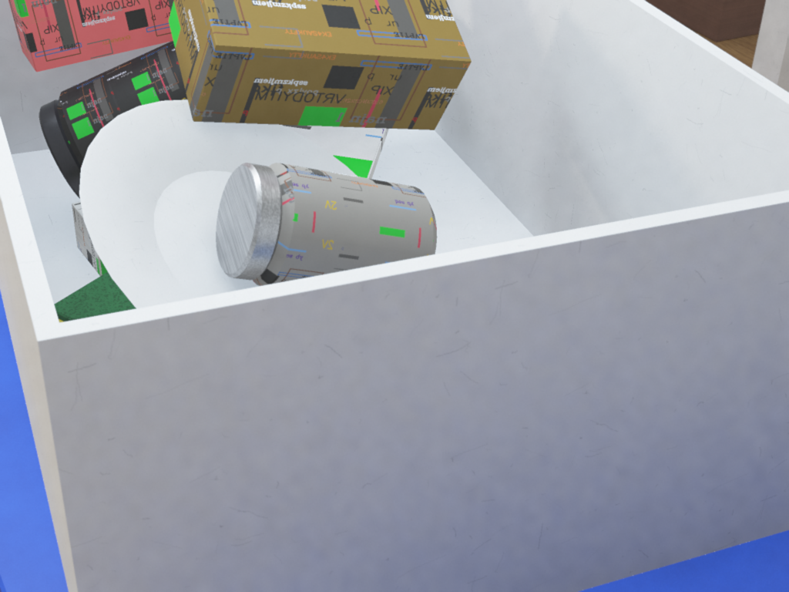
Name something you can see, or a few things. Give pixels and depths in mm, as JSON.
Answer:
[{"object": "box", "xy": [319, 61], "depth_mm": 734}]

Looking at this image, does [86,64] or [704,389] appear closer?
[704,389]

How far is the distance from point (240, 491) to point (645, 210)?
14.77 inches

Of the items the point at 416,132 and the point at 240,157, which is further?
the point at 416,132

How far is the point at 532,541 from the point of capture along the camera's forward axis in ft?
1.960

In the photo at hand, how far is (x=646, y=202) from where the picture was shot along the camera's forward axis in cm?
77.1

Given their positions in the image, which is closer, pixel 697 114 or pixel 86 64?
pixel 697 114

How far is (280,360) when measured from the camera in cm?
47.8

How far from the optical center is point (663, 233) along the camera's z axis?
519 mm

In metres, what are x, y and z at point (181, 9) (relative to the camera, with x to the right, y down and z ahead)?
(-0.135, -0.181, 0.764)

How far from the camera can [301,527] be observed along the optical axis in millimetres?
532

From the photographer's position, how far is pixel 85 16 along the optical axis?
0.824 meters

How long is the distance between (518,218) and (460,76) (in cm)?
19.5

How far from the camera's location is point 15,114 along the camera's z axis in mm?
999

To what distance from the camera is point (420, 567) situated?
57.6 cm

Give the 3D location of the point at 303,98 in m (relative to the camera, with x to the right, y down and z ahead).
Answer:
(-0.057, -0.124, 0.758)

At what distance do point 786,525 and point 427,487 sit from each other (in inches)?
9.55

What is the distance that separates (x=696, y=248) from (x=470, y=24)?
486 mm
